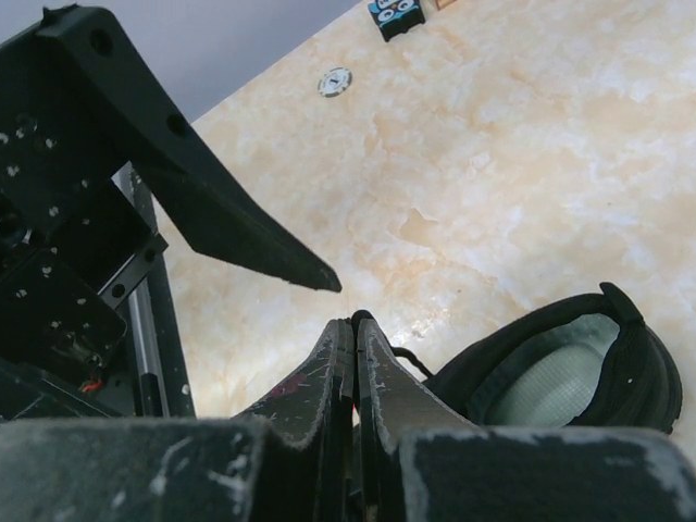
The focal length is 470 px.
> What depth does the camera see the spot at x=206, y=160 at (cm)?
about 16.5 cm
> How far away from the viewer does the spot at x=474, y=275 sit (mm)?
about 351 mm
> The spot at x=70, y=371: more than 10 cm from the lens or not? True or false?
true
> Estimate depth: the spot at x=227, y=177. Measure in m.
about 0.167 m
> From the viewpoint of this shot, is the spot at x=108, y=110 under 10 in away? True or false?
true
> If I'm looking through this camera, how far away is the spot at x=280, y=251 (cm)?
about 17.1 cm
